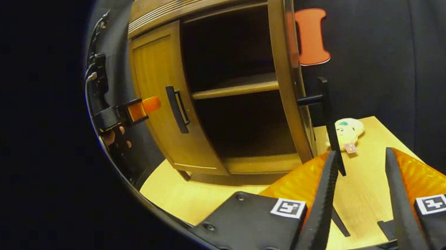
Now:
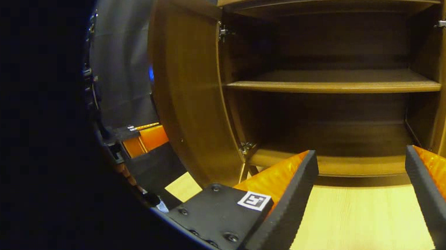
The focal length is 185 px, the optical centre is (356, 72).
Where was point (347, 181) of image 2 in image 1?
[252, 181]
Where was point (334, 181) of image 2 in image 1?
[242, 181]
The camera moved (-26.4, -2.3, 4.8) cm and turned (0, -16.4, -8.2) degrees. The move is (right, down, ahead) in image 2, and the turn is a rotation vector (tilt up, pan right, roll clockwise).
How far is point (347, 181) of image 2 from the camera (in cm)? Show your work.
In image 1: (252, 181)
Lens distortion: too large to triangulate
Depth by eye ≈ 55.5 cm
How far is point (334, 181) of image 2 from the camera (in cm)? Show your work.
In image 1: (242, 181)
Lens distortion: too large to triangulate
Depth by eye ≈ 55.1 cm
